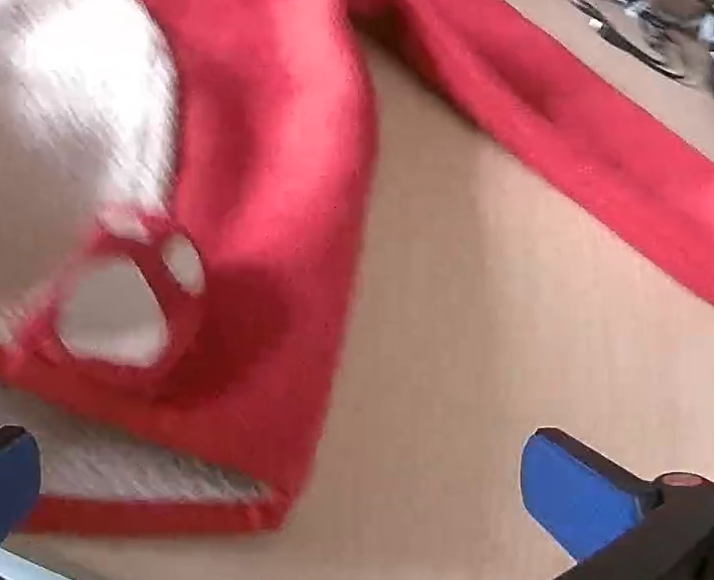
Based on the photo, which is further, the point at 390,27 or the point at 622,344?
the point at 390,27

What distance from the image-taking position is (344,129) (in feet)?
0.796

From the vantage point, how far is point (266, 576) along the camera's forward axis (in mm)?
164

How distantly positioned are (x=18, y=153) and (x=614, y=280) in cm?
21.8

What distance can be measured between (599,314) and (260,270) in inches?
5.23

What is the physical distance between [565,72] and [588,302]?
14.8 cm

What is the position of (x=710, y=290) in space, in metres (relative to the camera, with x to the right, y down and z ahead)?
(0.153, 0.001, 0.300)

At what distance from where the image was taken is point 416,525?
7.32 inches

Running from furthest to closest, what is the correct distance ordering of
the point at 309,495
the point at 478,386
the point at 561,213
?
the point at 561,213 → the point at 478,386 → the point at 309,495

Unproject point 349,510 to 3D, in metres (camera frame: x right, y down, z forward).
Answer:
(-0.001, 0.055, 0.183)

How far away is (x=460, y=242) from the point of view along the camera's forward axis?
0.863ft

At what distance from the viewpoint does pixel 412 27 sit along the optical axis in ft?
1.085

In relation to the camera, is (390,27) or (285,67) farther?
(390,27)

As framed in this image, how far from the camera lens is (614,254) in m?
0.298

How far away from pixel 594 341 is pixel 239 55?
164 mm

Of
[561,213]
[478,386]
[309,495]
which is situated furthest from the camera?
[561,213]

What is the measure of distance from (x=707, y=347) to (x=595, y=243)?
0.208 feet

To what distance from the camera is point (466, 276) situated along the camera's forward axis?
0.831ft

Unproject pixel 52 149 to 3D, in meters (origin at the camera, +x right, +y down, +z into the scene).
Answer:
(-0.084, -0.039, 0.193)

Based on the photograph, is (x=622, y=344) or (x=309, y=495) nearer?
(x=309, y=495)

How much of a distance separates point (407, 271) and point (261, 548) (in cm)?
10.7

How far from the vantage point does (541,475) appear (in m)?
0.124

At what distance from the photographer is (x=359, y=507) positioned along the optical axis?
0.604 feet
